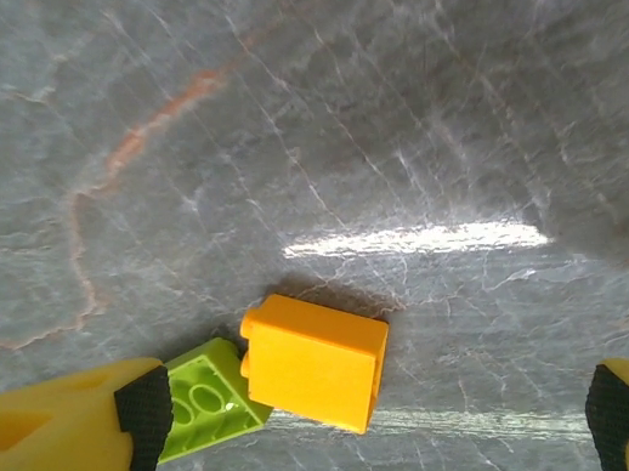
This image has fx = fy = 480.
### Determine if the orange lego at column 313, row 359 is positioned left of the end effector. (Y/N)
Y

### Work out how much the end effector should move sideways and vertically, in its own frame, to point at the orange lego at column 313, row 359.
1.8 centimeters to the left; 2.8 centimeters down

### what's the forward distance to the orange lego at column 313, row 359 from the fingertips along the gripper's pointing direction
roughly 3.3 centimeters

